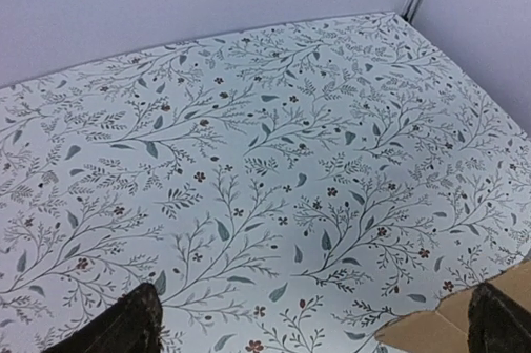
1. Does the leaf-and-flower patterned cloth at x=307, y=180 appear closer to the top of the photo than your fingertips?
Yes.
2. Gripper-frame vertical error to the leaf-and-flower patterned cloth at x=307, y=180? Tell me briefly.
It's 22 centimeters down.
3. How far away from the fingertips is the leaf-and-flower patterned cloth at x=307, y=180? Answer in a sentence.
The separation between the fingertips and the leaf-and-flower patterned cloth at x=307, y=180 measures 45 centimeters.
